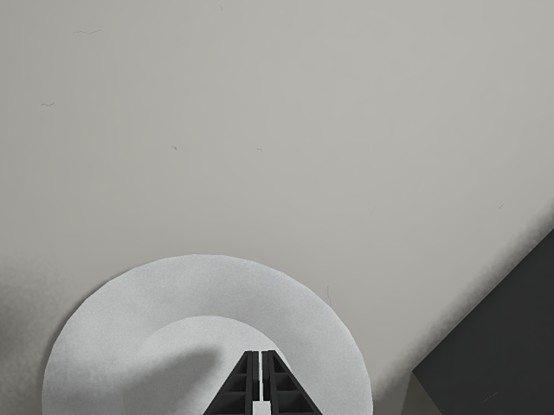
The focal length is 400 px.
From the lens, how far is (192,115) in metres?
0.181

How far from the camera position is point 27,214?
184 mm

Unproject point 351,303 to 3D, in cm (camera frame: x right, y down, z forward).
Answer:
(3.5, 4.6, 19.8)

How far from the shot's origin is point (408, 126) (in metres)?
0.187

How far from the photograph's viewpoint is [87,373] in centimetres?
18.4

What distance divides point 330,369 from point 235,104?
0.129 meters

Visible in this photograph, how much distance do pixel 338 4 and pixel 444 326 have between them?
158 millimetres

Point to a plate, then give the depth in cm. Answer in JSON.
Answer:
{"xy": [196, 340], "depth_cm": 19.3}

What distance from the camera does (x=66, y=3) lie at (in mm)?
171

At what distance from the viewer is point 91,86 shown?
17.7 cm

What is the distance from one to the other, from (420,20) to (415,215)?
0.283 ft

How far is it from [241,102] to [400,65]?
0.072 metres

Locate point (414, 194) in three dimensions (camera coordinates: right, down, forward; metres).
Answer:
(0.063, -0.006, 0.192)

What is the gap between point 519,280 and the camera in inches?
7.51

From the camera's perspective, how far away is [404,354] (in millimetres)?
203
